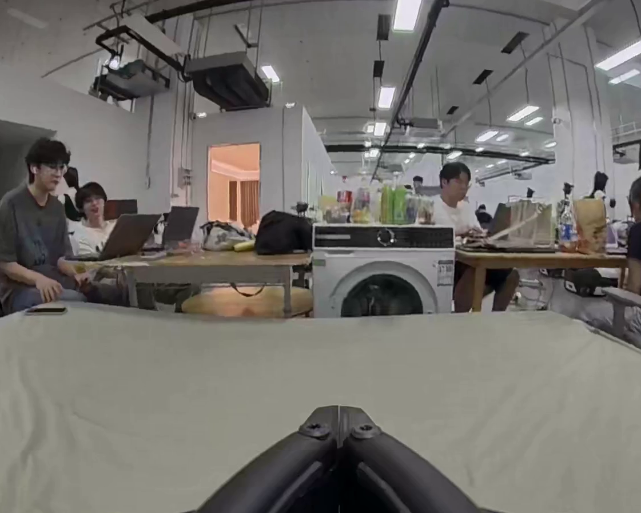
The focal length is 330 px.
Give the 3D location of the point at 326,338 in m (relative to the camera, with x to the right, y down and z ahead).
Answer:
(0.015, 0.210, 0.814)

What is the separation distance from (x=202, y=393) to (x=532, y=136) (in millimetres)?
9206

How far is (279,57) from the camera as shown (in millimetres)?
6978

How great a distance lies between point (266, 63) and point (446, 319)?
806.6cm

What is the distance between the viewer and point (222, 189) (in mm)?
6727

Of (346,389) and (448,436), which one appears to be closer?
(448,436)

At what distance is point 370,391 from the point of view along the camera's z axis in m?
0.532

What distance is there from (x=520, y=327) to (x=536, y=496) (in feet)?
2.211

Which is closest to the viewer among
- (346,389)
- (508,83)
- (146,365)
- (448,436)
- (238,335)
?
(448,436)

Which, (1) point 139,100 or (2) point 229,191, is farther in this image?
(2) point 229,191

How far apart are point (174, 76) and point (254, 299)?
5.787m

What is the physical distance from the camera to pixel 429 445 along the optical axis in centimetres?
37.0

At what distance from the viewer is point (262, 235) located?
1273mm

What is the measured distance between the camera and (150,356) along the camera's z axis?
2.183ft

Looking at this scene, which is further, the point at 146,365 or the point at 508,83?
the point at 508,83

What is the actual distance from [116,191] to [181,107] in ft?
6.934

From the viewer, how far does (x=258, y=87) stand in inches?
214.61

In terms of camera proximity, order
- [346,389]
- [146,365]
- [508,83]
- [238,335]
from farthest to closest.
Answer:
1. [508,83]
2. [238,335]
3. [146,365]
4. [346,389]

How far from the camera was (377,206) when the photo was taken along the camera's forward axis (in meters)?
1.531

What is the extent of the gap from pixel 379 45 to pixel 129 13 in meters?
5.474

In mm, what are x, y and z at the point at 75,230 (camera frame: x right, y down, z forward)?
(-1534, -176, 1671)

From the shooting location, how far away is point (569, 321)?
83.0cm

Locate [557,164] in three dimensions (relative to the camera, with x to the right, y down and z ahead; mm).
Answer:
(4738, -1901, 5253)
